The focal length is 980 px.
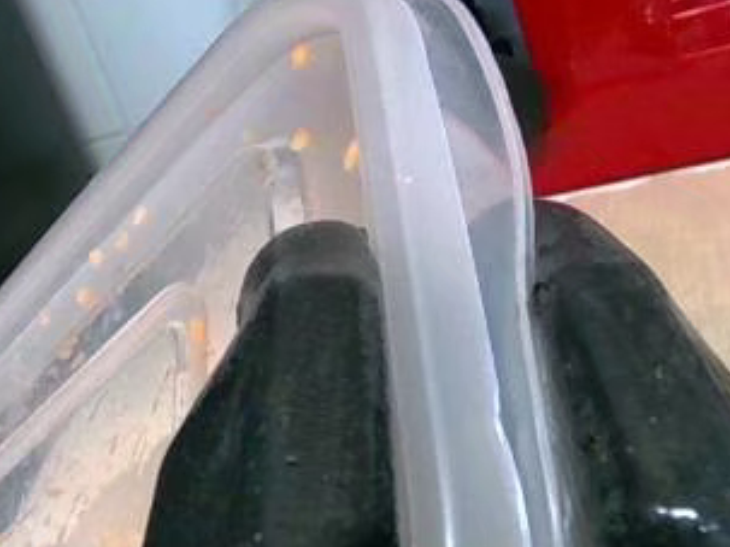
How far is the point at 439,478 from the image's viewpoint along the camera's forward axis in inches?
2.66

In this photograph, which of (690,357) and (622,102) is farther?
(622,102)

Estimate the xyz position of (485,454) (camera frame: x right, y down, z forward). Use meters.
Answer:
(0.008, 0.012, 0.068)

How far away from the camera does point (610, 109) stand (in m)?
0.44

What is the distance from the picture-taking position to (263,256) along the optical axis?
81mm

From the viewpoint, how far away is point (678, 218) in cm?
41.1

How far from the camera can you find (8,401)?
0.655 ft

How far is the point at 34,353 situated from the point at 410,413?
0.14 m

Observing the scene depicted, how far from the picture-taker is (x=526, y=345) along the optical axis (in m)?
0.07

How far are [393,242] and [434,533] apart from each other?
24 mm

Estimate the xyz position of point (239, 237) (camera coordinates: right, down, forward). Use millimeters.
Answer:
(-19, -6, 148)

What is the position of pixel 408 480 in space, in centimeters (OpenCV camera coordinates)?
(0.3, 1.4, 6.8)

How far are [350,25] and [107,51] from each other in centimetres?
64.1

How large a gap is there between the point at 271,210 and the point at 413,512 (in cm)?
8.1

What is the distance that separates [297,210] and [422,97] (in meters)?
0.04

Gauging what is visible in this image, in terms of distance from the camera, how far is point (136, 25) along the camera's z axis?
2.290ft

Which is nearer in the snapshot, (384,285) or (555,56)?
(384,285)

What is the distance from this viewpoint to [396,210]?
0.271ft

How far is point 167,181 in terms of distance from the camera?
0.523ft

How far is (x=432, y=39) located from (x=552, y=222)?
32 millimetres
